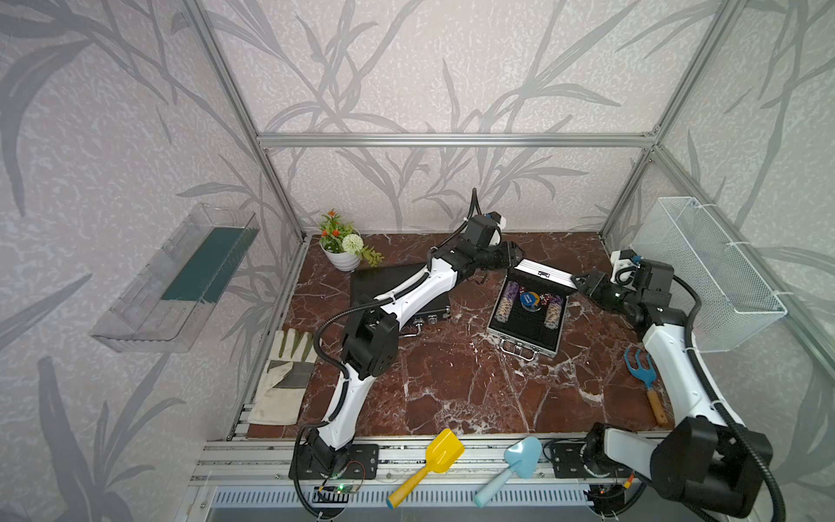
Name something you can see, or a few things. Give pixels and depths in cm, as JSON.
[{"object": "yellow toy shovel", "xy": [442, 453], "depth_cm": 76.2}]
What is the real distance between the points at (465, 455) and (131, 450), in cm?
67.0
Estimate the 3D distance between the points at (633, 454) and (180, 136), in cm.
110.0
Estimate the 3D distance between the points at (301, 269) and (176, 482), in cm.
63.6
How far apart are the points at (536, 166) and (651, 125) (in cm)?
33.9
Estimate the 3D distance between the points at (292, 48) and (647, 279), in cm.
96.6
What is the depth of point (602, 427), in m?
0.669
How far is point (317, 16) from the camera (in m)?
0.743
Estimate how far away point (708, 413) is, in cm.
41.9
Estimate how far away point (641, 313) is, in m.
0.588
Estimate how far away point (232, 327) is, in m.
0.887
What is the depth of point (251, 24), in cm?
75.0
